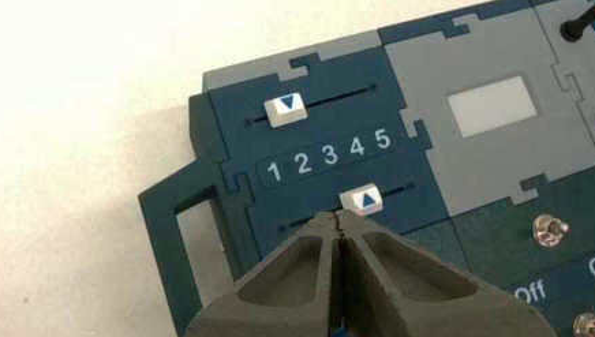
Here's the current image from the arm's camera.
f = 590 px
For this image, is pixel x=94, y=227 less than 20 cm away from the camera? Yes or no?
No
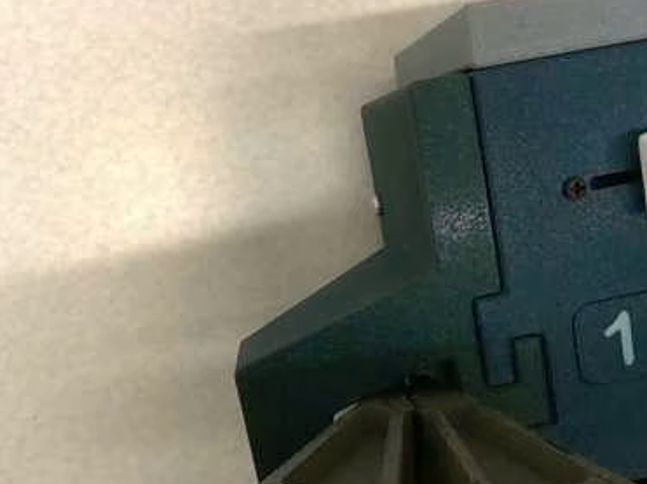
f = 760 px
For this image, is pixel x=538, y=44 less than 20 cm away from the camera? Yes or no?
Yes
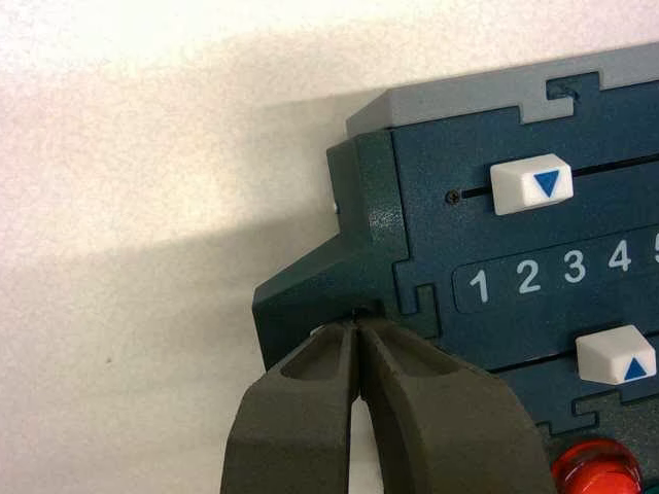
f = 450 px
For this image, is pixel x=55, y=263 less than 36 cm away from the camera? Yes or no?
Yes
